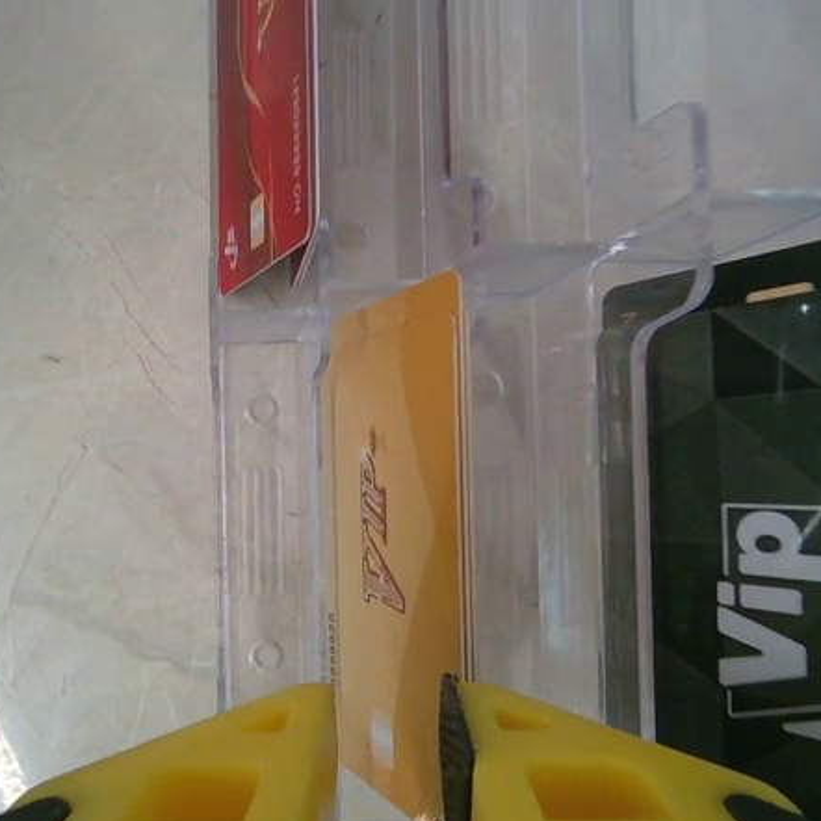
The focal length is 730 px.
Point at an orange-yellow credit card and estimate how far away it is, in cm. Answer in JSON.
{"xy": [392, 539], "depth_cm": 12.6}
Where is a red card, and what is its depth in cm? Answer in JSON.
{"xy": [264, 142], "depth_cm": 15.5}
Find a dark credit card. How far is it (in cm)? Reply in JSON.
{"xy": [797, 539], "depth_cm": 9.4}
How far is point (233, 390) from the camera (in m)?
0.183
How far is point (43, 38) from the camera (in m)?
0.185
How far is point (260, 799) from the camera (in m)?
0.064
